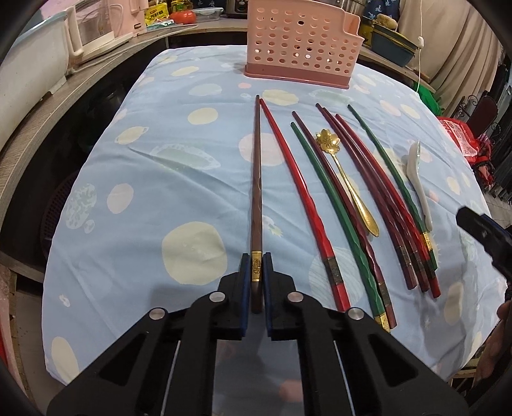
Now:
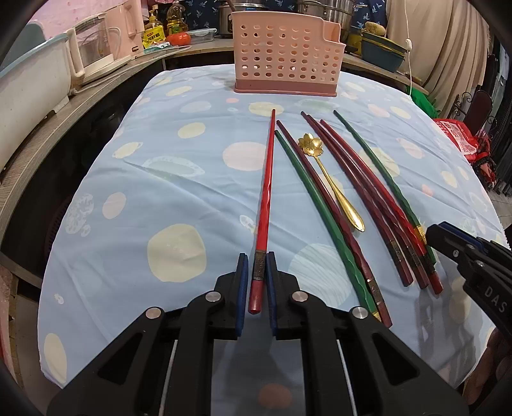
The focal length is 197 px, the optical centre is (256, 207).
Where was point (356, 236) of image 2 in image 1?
[370, 240]
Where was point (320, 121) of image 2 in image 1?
[335, 115]
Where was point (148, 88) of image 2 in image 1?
[151, 66]
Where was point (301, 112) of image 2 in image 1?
[317, 104]
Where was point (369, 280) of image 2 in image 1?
[379, 283]
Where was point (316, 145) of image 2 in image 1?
[333, 142]
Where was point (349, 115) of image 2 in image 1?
[363, 111]
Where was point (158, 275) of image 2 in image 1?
[176, 278]
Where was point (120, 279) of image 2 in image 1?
[133, 281]
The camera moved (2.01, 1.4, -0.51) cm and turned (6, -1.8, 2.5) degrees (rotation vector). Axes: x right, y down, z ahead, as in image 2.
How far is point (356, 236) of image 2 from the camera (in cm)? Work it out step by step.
Same point in image 1: (370, 240)
Lens distortion: too large to triangulate
Estimated depth ≈ 13.8 cm
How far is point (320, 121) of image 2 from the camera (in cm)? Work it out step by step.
Same point in image 1: (335, 115)
Lens distortion: too large to triangulate
Estimated depth ≈ 23.3 cm
